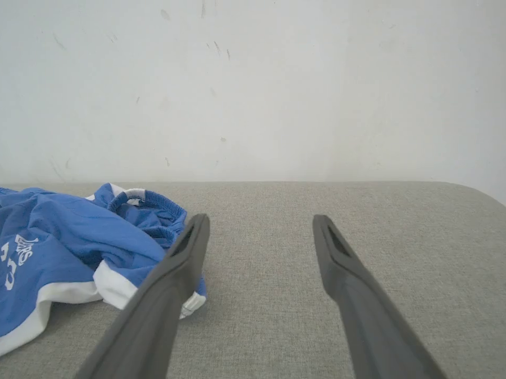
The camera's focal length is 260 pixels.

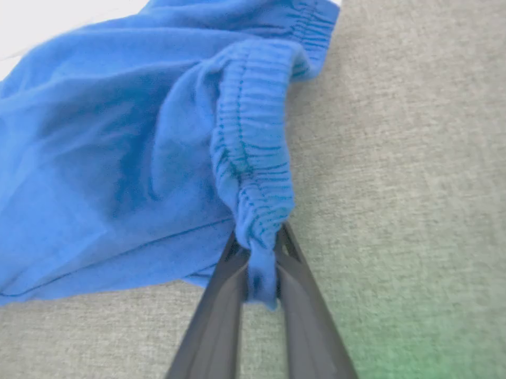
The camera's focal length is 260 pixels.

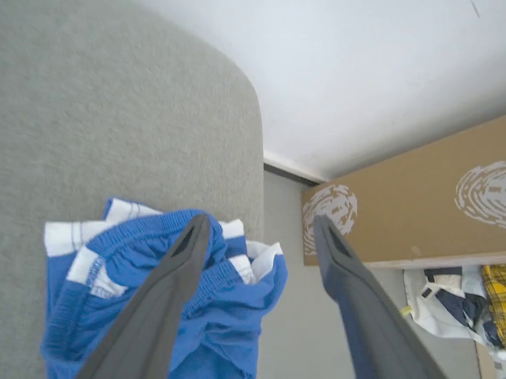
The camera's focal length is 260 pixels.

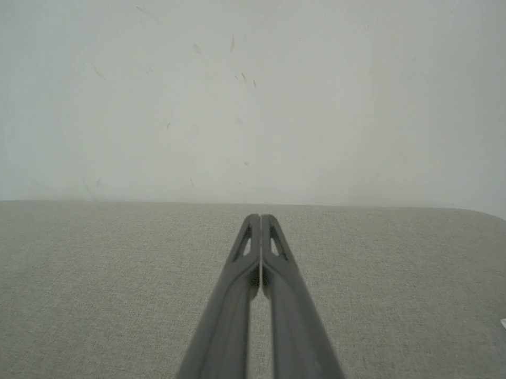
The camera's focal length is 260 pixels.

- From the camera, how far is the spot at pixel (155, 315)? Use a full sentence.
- The spot at pixel (155, 315) is at a depth of 24.6 centimetres.
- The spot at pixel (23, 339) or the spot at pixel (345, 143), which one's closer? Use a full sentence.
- Between the spot at pixel (345, 143) and the spot at pixel (23, 339), the one closer to the camera is the spot at pixel (23, 339).
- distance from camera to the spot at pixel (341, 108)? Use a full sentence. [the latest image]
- The spot at pixel (341, 108) lies at roughly 46.8 centimetres from the camera.
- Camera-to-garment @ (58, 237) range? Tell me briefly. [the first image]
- Measured from the camera, the garment @ (58, 237) is 25.2 centimetres away.
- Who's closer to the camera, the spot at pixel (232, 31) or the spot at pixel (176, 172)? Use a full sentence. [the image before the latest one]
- Looking at the spot at pixel (232, 31) and the spot at pixel (176, 172), the camera sits closer to the spot at pixel (176, 172).
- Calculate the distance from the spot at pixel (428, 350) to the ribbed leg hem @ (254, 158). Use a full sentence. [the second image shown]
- A straight line from the spot at pixel (428, 350) to the ribbed leg hem @ (254, 158) would be 8.0 centimetres long.
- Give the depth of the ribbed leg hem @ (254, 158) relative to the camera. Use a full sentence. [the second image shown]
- Along the camera's viewing axis, the ribbed leg hem @ (254, 158) is 8.2 centimetres out.
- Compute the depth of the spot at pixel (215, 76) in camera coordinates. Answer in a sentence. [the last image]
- The camera's distance to the spot at pixel (215, 76) comes out to 47.2 centimetres.
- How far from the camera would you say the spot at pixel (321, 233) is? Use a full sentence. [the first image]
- The photo places the spot at pixel (321, 233) at a depth of 9.5 centimetres.
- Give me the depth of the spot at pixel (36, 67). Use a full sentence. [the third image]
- The distance between the lens and the spot at pixel (36, 67) is 21.4 centimetres.
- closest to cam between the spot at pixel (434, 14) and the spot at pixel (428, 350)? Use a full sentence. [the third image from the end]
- Of the spot at pixel (434, 14) and the spot at pixel (428, 350), the lower depth value goes to the spot at pixel (428, 350).
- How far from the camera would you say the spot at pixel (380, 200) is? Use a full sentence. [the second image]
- The distance from the camera to the spot at pixel (380, 200) is 9.4 centimetres.
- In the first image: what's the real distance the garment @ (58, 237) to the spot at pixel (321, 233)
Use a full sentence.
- The real-world distance between the garment @ (58, 237) and the spot at pixel (321, 233) is approximately 26.5 centimetres.
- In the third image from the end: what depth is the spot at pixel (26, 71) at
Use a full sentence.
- Seen from the camera, the spot at pixel (26, 71) lies at a depth of 11.0 centimetres.
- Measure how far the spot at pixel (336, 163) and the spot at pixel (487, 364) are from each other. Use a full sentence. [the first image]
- Taking depth into account, the spot at pixel (336, 163) and the spot at pixel (487, 364) are 40.6 centimetres apart.
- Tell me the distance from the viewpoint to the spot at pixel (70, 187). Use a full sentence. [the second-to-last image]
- The depth at the spot at pixel (70, 187) is 20.1 centimetres.
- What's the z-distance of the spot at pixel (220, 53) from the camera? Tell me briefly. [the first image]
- The spot at pixel (220, 53) sits 44.4 centimetres from the camera.
